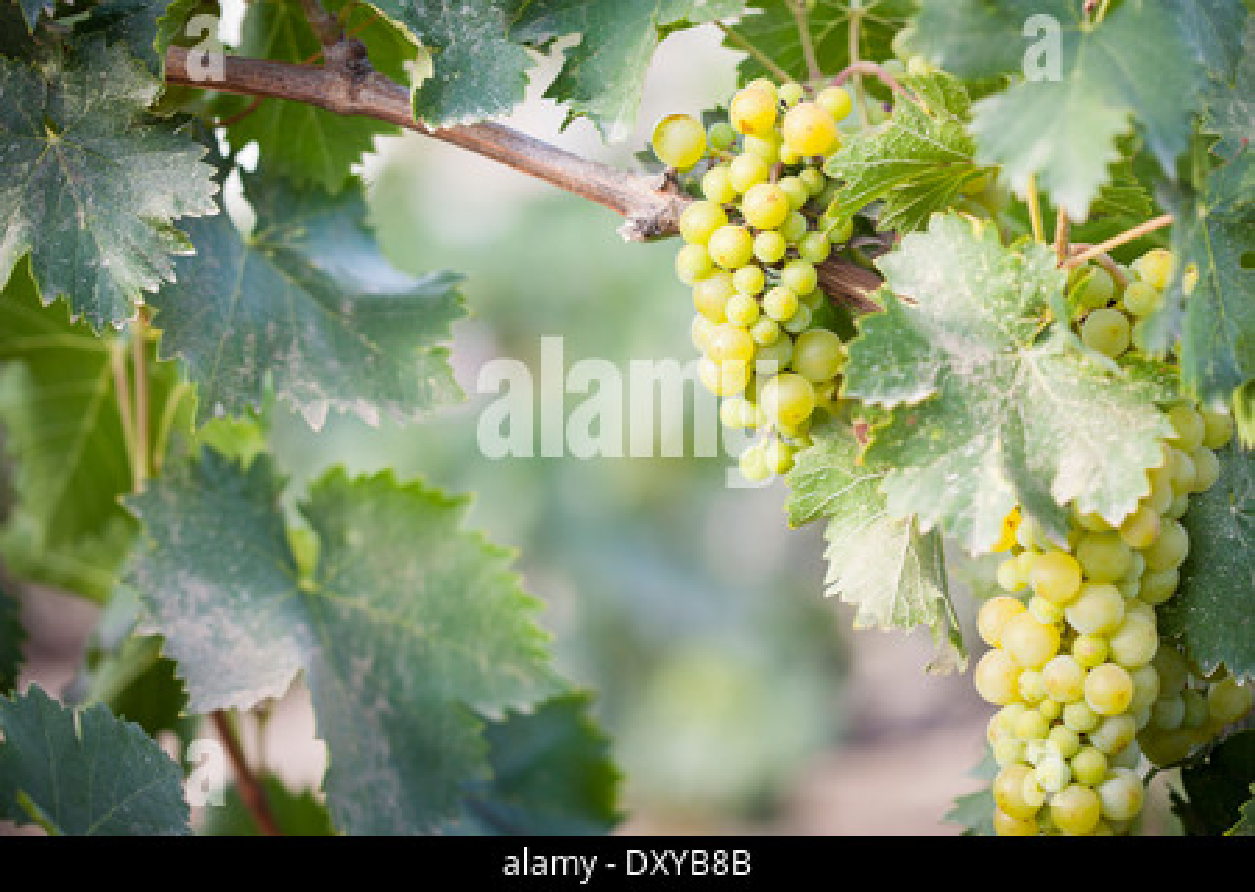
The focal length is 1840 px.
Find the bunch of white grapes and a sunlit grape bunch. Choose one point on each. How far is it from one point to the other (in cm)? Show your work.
Bunch of white grapes: at (762, 260), depth: about 52.9 cm
Sunlit grape bunch: at (1097, 653), depth: about 52.5 cm
Offset across the image: about 14.7 cm
Depth offset = 52.9 - 52.5 = 0.4 cm
Straight-line distance = sqrt(offset across the image^2 + depth offset^2) = sqrt(14.7^2 + 0.4^2) = 14.7 cm
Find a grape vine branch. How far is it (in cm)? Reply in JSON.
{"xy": [483, 140], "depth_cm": 56.7}
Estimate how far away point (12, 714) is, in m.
0.577
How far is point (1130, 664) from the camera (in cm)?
52.7
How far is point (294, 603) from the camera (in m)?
0.697
